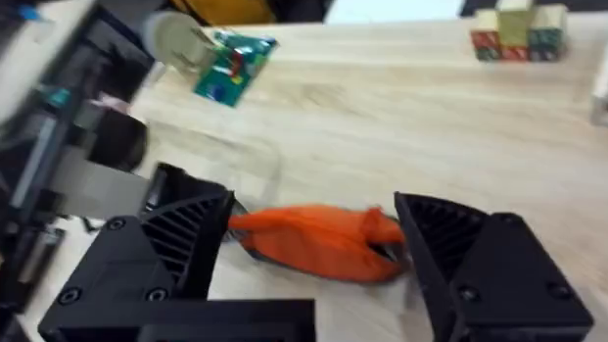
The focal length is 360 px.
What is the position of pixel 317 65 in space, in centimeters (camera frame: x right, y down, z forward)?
(2.4, -18.8, 63.1)

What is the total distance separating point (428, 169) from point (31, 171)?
1.375ft

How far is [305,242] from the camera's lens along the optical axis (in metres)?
0.414

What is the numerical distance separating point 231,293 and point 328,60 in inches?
16.19

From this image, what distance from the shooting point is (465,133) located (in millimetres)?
436

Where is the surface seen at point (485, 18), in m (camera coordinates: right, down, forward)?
(0.216, -0.183, 0.421)

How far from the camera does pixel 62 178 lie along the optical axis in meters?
0.344

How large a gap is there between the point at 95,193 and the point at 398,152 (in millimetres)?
359

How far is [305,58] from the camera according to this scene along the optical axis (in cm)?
65.8

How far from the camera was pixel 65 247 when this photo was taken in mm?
806

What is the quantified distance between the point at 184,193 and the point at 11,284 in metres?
0.648

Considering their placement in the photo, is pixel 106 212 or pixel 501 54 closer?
pixel 106 212

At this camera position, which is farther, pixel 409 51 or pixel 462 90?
pixel 409 51

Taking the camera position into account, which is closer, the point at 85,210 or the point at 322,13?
the point at 85,210

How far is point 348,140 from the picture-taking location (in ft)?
1.726

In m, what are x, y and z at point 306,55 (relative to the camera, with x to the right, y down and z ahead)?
(0.006, -0.214, 0.659)

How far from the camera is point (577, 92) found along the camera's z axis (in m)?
0.389

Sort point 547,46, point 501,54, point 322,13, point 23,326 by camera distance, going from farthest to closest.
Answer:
point 322,13, point 23,326, point 501,54, point 547,46

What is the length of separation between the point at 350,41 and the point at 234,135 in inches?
10.54

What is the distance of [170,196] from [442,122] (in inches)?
13.92

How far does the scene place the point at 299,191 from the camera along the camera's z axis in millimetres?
534

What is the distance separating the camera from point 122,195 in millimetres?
403

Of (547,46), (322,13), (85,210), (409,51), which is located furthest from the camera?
(322,13)
